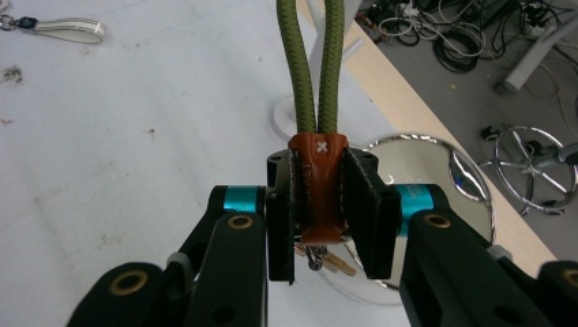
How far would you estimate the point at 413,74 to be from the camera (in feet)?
4.072

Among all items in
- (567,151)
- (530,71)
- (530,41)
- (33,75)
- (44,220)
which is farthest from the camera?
(530,41)

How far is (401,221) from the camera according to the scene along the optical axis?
76 mm

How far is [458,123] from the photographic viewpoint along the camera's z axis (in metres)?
1.186

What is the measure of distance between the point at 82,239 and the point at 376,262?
0.938ft

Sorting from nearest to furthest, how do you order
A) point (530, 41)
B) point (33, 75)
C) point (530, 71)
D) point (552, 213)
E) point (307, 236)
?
1. point (307, 236)
2. point (33, 75)
3. point (552, 213)
4. point (530, 71)
5. point (530, 41)

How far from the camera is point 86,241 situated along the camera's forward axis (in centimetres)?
26.6

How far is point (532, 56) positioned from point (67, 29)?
65.65 inches

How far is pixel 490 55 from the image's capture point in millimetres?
1346

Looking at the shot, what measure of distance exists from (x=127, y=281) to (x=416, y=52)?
1453 mm

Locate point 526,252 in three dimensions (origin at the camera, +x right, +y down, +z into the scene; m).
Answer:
(0.295, 0.111, 0.364)

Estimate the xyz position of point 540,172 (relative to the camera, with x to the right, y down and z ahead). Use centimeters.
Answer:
(86.2, 3.2, 100.6)

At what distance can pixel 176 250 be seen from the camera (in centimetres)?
27.7

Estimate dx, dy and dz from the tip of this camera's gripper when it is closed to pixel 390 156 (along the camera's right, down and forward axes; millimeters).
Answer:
(80, -13, 145)

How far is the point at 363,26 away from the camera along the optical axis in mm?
1274

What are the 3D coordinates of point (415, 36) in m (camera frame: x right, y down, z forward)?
(0.562, -0.565, 1.310)

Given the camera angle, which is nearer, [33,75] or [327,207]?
[327,207]

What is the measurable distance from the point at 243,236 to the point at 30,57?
39.3cm

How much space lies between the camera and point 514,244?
0.365 m

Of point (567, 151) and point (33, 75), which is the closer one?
point (33, 75)

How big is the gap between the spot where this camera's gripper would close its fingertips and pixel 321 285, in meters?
0.212

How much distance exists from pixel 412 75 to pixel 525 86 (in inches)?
21.82

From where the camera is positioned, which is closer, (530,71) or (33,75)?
(33,75)

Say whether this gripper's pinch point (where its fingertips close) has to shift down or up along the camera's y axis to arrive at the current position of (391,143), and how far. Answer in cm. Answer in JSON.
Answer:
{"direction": "up", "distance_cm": 2.3}

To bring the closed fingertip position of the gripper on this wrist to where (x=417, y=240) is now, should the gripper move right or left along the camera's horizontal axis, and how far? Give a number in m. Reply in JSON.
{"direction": "right", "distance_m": 0.020}

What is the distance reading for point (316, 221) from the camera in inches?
3.59

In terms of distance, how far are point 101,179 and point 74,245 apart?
64mm
